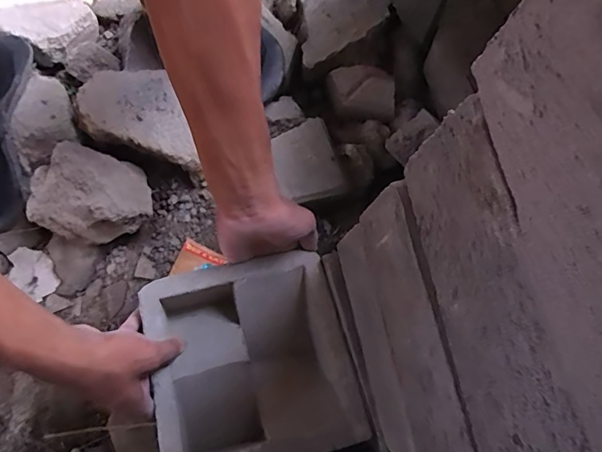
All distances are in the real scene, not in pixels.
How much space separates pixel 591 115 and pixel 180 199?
1.782ft

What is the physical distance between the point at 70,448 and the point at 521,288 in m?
0.515

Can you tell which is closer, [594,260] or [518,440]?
[594,260]

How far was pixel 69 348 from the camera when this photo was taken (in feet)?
1.142

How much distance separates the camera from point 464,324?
9.80 inches

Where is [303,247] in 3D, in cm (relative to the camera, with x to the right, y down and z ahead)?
(0.1, 2.3, 50.4)

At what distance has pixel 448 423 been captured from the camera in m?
0.287

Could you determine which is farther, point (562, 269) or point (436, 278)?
point (436, 278)

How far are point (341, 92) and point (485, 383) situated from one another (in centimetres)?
50.0

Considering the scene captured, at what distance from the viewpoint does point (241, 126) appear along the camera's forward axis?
36.2 centimetres

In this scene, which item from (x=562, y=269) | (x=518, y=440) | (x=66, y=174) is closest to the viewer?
(x=562, y=269)

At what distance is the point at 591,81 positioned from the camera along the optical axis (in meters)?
0.137

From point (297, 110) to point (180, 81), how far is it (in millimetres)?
320

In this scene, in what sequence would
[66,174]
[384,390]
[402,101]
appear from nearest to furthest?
[384,390] → [66,174] → [402,101]

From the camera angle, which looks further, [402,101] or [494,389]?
[402,101]

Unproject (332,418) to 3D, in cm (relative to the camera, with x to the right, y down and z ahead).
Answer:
(2.9, 18.3, 45.0)

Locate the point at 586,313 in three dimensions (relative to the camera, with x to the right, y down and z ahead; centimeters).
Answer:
(9.4, 2.8, 15.8)

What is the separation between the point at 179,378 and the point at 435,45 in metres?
0.519

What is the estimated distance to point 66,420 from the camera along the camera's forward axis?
0.509 meters

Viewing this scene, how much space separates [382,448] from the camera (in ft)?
1.475

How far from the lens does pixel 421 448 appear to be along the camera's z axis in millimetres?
345

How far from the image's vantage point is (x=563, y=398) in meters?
0.182

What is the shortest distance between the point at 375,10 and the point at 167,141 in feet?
1.236
